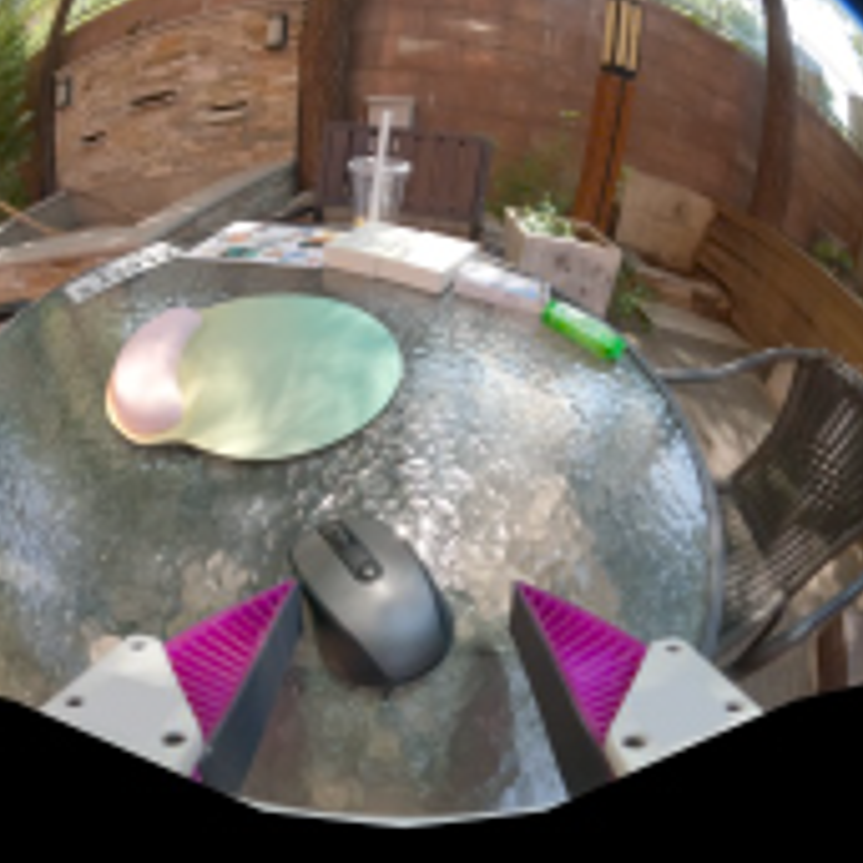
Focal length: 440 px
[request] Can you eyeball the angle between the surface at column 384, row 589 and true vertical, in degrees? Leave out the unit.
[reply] 84
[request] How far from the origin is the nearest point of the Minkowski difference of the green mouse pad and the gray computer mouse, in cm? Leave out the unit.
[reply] 7.6
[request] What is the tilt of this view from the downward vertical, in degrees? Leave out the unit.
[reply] 47
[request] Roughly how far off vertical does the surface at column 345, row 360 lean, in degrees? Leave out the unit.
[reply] 88
